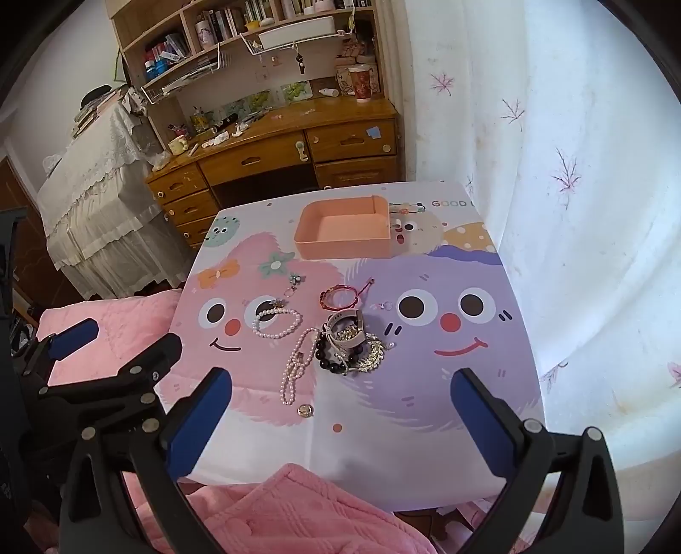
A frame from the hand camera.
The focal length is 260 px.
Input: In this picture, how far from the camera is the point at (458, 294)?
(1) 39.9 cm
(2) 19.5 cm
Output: 1
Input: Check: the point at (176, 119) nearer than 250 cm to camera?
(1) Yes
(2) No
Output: 1
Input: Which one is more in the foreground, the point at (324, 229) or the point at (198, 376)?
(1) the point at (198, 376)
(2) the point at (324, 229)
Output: 1
